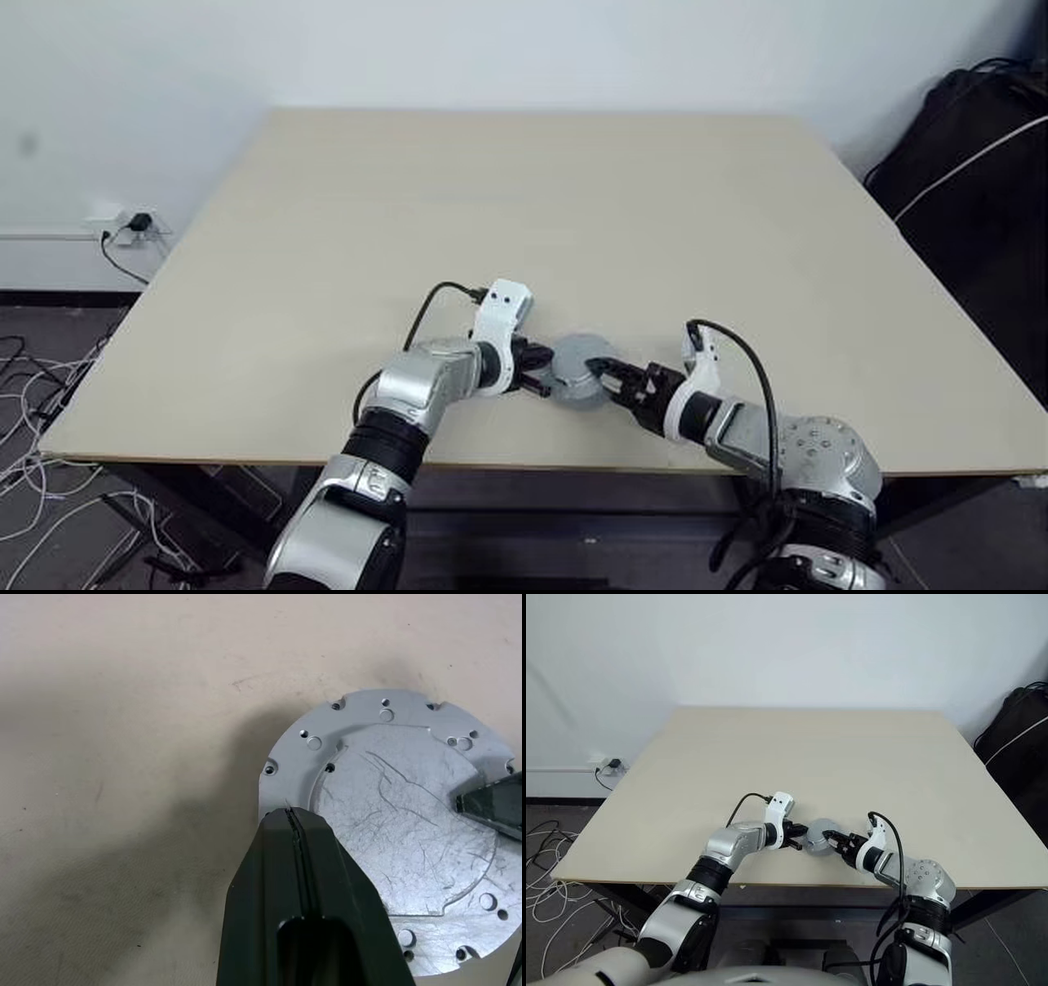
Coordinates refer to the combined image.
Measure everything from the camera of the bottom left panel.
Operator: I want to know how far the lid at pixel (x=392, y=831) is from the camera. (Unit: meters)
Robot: approximately 0.098m
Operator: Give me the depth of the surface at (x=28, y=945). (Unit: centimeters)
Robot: approximately 9.8cm
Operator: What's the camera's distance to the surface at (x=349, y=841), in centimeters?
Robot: approximately 9.8cm
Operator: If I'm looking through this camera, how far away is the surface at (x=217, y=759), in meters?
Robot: approximately 0.136m
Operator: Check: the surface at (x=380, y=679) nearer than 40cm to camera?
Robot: yes
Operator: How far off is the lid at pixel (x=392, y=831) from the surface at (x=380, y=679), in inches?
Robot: approximately 4.7in
